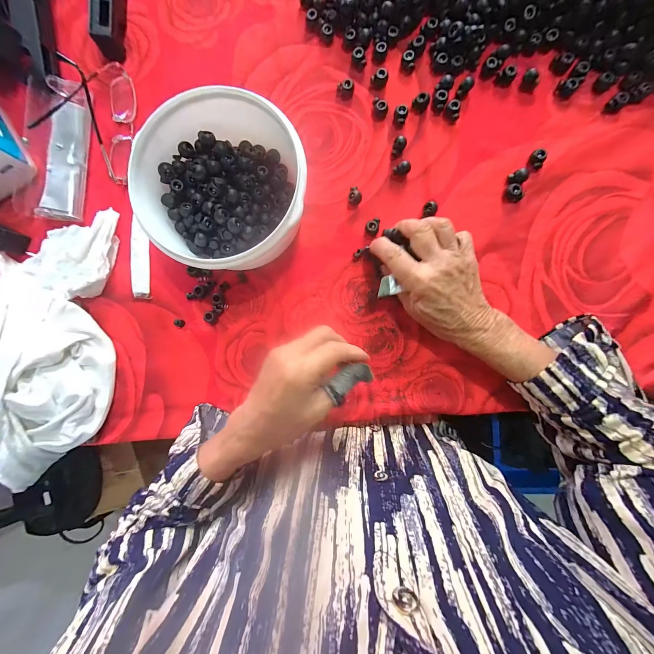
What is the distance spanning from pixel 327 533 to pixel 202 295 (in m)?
0.264

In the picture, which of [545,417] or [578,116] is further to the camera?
[578,116]

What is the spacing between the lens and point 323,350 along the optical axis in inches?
9.28

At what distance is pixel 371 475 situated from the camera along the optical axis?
243 millimetres

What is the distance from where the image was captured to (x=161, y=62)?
1.090 feet

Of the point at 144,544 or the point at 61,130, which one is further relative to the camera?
the point at 61,130

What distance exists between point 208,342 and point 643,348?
0.474 meters

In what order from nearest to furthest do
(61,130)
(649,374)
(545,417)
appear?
1. (545,417)
2. (649,374)
3. (61,130)

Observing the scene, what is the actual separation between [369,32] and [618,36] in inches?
9.88

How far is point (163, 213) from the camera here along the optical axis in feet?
0.978

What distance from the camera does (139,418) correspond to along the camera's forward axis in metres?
0.334

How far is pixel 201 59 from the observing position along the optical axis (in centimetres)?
33.1

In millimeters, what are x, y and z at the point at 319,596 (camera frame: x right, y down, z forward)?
(-4, 152, 160)

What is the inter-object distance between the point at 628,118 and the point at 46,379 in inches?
26.44

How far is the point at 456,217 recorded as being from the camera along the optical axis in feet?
1.034

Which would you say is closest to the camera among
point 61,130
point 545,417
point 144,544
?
point 144,544

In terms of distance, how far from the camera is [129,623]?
18.4cm

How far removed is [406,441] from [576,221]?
0.971 feet

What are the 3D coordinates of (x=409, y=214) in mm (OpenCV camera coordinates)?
(93, -127, 321)

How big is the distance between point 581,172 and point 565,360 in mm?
211

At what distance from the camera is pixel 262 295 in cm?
33.0

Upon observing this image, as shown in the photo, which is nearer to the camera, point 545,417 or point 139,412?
point 545,417

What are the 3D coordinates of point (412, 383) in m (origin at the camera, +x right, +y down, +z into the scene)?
(0.095, 0.063, 0.316)
